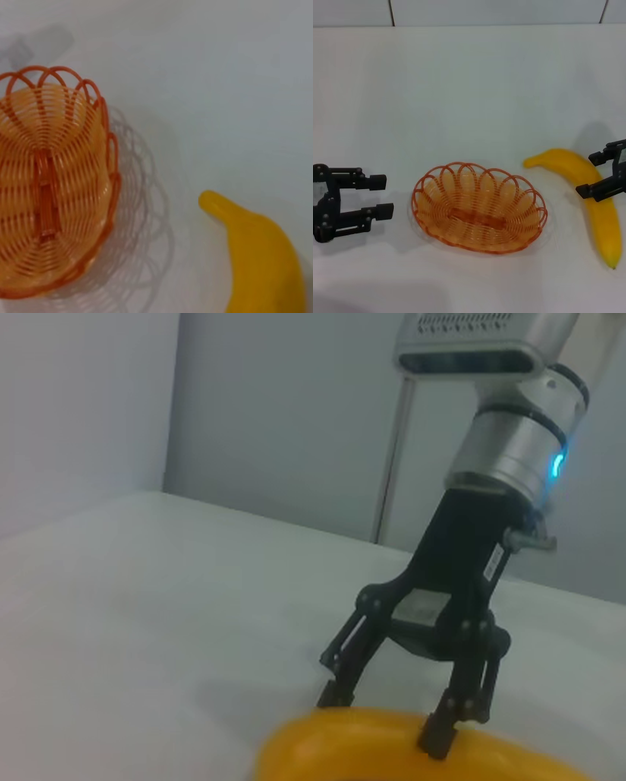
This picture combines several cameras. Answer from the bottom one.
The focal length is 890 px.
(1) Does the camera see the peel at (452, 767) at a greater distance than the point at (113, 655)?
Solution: no
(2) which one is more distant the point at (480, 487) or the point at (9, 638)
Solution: the point at (9, 638)
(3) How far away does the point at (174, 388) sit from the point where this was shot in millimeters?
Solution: approximately 971 mm
